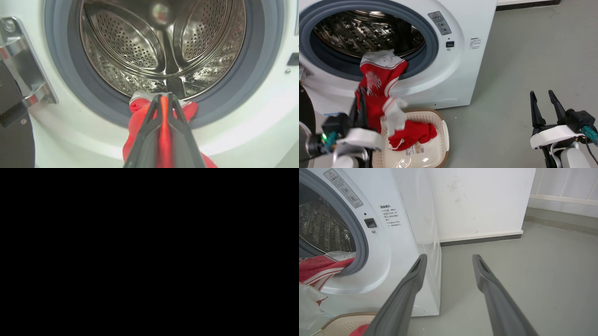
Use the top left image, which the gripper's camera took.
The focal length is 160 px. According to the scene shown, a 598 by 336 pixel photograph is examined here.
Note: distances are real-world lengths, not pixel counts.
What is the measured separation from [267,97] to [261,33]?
0.419 feet

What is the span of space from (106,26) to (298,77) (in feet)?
1.938

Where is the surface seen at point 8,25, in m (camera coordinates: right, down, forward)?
(-0.181, -0.076, 0.220)

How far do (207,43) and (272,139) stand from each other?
0.428m

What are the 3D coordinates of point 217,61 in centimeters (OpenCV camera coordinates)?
(25.4, -8.5, 57.4)

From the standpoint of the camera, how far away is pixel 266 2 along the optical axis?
0.183 m

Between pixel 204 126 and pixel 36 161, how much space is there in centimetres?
38.7

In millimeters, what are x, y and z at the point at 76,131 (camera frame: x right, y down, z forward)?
(-148, 98, 336)

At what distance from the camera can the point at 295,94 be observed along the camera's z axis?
0.813 feet

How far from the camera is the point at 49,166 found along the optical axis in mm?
387

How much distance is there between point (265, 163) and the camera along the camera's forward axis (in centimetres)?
37.2

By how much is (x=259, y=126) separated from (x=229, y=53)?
0.997 ft

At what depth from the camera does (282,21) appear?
0.198 metres

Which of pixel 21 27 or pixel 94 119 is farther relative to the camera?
pixel 94 119

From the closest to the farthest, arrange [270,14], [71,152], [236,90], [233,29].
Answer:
[270,14]
[236,90]
[71,152]
[233,29]

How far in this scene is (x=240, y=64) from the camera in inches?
11.27

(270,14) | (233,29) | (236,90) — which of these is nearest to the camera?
(270,14)

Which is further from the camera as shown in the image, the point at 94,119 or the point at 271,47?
the point at 94,119

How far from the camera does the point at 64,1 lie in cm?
20.3

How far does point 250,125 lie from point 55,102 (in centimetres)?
37.9

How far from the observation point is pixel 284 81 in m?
0.247

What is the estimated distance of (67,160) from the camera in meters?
0.368

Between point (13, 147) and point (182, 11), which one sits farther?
point (182, 11)
